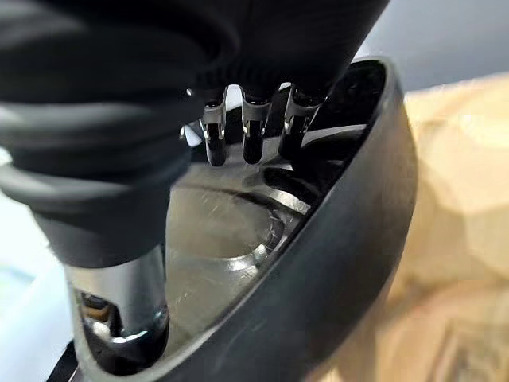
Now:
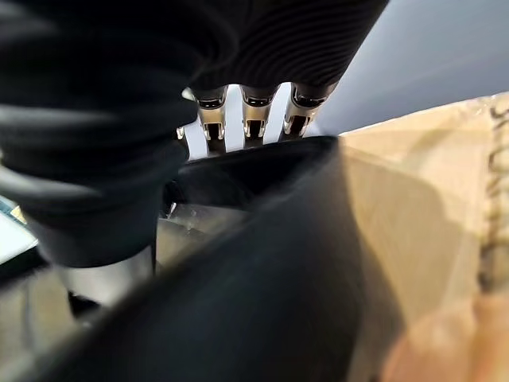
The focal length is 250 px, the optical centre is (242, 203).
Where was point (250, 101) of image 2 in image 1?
on the gripper
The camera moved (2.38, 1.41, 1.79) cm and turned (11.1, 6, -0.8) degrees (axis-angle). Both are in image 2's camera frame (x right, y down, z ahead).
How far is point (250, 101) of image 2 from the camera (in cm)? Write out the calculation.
In image 1: it moves with the camera, so can't triangulate
Estimated depth: about 12.3 cm
